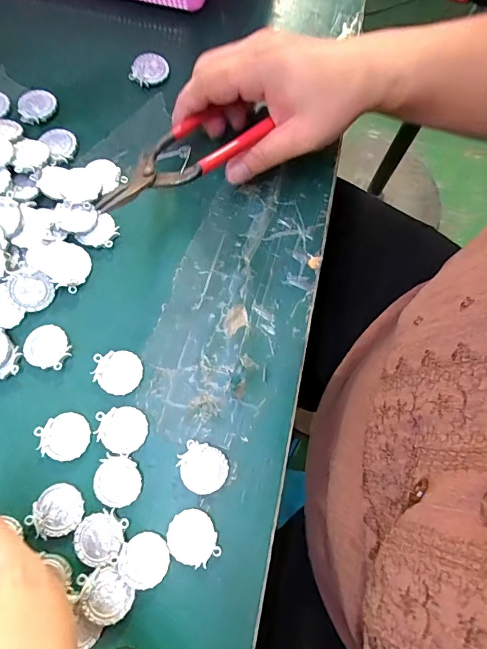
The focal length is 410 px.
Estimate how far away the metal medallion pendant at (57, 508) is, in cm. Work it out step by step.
Opposite edges: (79, 491), (36, 536)
Actual span ≈ 3.6 cm
Span in pixels = sqrt((79 - 36)^2 + (536 - 491)^2) = 62 px
Depth = focal length * actual span / span in pixels = 410 * 3.6 / 62 = 23.8 cm
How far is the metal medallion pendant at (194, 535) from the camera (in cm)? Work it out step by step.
Opposite edges: (195, 508), (195, 569)
Actual span ≈ 3.5 cm
Span in pixels = 569 - 508 = 61 px
Depth = focal length * actual span / span in pixels = 410 * 3.5 / 61 = 23.5 cm
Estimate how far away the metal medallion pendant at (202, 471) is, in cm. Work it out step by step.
Opposite edges: (202, 443), (202, 495)
Actual span ≈ 3.1 cm
Span in pixels = 495 - 443 = 52 px
Depth = focal length * actual span / span in pixels = 410 * 3.1 / 52 = 24.4 cm
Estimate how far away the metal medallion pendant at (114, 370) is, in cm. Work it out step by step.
Opposite edges: (92, 373), (143, 373)
Actual span ≈ 3.2 cm
Span in pixels = 143 - 92 = 51 px
Depth = focal length * actual span / span in pixels = 410 * 3.2 / 51 = 25.7 cm
